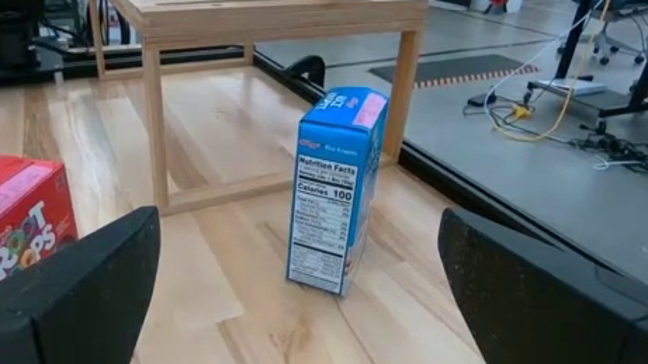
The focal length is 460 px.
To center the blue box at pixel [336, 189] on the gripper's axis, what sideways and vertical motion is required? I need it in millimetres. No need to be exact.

right 36, down 60

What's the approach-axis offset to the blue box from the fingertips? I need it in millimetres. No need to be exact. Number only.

151

